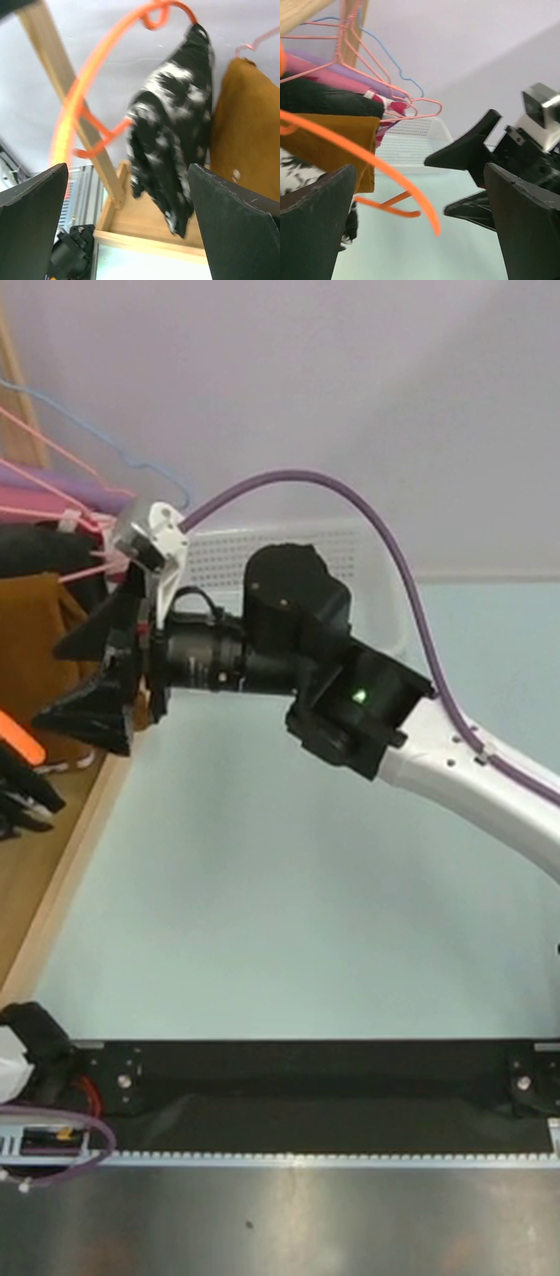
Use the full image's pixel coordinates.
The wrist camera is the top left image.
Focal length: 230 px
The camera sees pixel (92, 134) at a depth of 44.1 centimetres.
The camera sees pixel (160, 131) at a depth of 26.6 centimetres.
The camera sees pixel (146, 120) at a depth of 24.8 centimetres.
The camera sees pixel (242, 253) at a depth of 8.0 centimetres.
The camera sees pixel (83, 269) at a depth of 50.1 centimetres.
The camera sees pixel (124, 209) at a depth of 61.8 centimetres.
